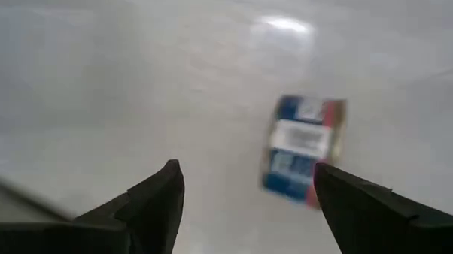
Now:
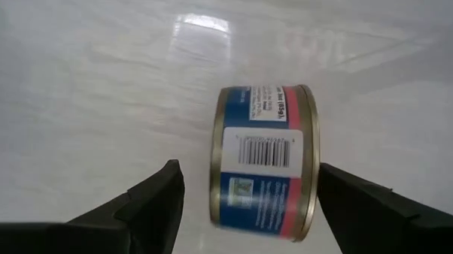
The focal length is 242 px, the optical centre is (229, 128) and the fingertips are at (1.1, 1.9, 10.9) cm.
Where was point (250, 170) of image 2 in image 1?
[291, 149]
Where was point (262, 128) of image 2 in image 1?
[304, 124]
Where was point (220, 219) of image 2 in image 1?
[265, 182]
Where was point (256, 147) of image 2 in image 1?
[298, 135]
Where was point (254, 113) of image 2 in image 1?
[300, 114]
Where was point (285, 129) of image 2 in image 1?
[320, 126]
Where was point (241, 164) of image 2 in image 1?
[286, 144]
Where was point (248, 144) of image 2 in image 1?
[293, 132]
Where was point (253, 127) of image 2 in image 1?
[298, 122]
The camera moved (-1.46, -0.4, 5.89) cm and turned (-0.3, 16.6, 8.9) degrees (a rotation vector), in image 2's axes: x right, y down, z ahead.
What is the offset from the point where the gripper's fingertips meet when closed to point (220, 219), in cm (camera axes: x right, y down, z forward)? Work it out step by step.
In image 1: (265, 182)
Lens distortion: small
With the camera's turn undone = (265, 182) rotated by (0.3, -16.6, -8.9) degrees = (202, 180)
Shift in y = 180 - 219 = -39 px
Pixels from centre = 180 - 128 = 52 px
Depth = (focal length * move down - pixels from centre * move ahead) / shift = (242 * (-0.4) - 52 * 5.89) / (-39) = (-96.8 - 306.28) / (-39) = -403.08 / (-39) = 10.3 cm
Right of the camera = (x - centre x) * depth / focal length = (220 - 229) * 10.3 / 242 = -0.4 cm
Down from the camera = (y - centre y) * depth / focal length = (219 - 128) * 10.3 / 242 = 3.9 cm
From the fingertips = (right, down, depth) - fingertips = (-0.4, 3.9, 10.3) - (1.1, 1.9, 10.9) = (-1.5, 2.0, -0.6) cm
Would closing now pinch that exact spot? maybe
